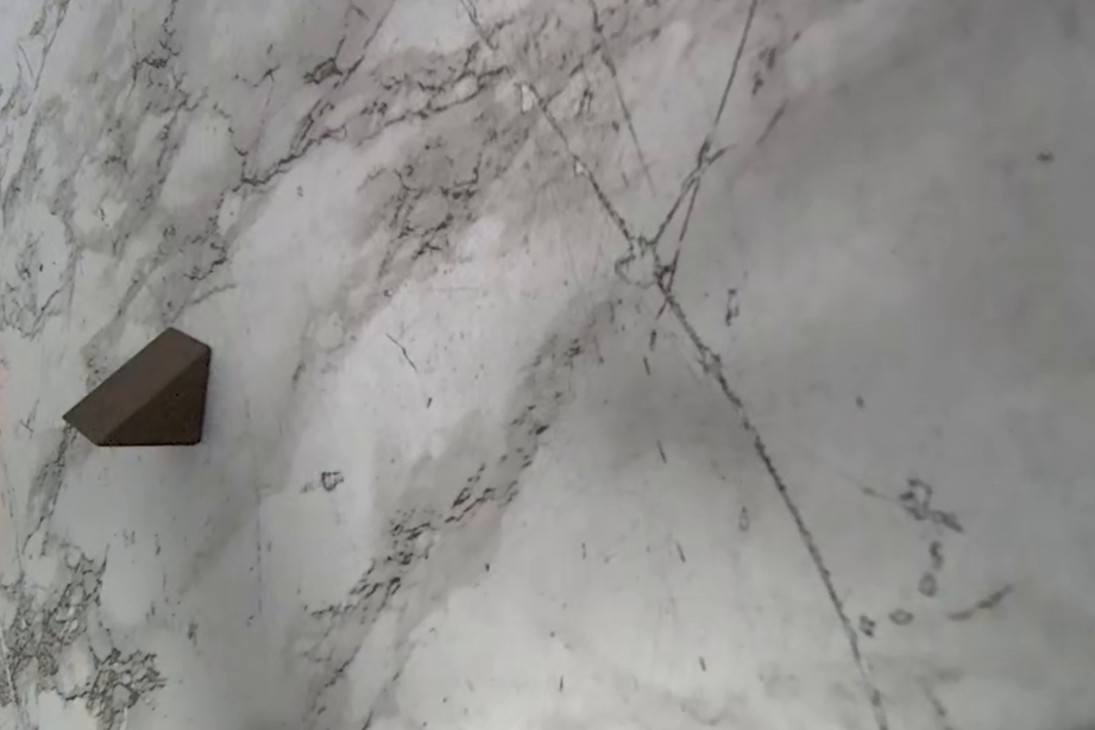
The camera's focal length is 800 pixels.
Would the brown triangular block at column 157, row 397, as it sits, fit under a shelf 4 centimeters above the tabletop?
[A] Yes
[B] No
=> A
